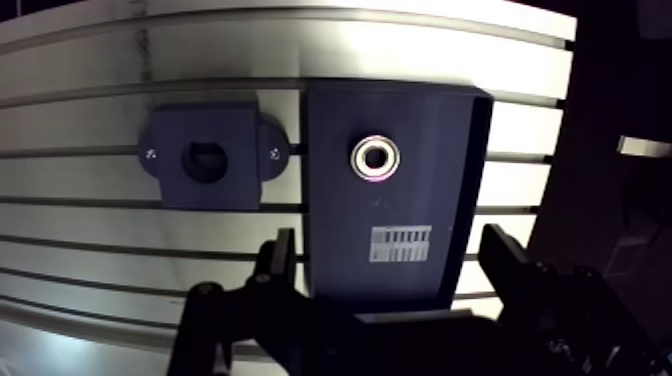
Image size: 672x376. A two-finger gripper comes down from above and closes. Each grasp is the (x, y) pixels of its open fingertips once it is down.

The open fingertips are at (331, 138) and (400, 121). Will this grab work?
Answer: No

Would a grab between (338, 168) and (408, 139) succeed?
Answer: Yes

